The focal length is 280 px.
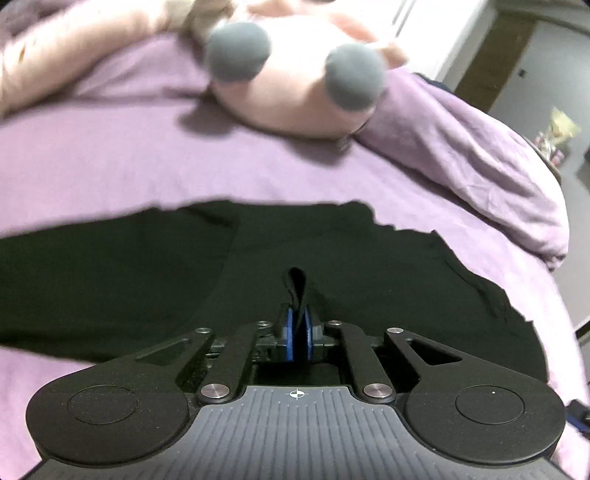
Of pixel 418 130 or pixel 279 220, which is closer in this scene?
pixel 279 220

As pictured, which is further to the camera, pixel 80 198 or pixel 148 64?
pixel 148 64

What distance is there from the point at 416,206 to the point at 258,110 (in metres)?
0.293

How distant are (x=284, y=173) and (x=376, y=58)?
21.7 centimetres

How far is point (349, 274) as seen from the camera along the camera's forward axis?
25.6 cm

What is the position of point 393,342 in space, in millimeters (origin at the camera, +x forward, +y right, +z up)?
(85, 33, -34)

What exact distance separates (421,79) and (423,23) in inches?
60.33

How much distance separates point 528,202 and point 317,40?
0.546 m

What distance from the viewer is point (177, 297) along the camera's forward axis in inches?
7.33

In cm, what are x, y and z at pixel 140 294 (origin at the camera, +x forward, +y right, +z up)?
(17.4, -11.3, -3.8)

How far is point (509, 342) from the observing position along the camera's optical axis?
26.1cm

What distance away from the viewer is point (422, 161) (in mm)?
463

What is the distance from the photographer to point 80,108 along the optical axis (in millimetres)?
310

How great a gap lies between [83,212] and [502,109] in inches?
129.09

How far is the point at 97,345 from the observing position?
13.8 cm

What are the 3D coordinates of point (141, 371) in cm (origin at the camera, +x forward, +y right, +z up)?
(6.2, -4.3, -3.6)

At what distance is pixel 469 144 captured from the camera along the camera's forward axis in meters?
0.430

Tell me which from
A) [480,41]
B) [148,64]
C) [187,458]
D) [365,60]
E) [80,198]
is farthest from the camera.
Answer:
[480,41]

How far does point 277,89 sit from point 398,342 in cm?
40.2

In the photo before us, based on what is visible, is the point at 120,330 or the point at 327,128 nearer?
the point at 120,330

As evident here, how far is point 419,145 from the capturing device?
1.467 ft

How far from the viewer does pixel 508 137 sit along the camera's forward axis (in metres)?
0.431

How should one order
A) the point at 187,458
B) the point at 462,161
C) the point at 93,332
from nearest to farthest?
the point at 187,458 < the point at 93,332 < the point at 462,161
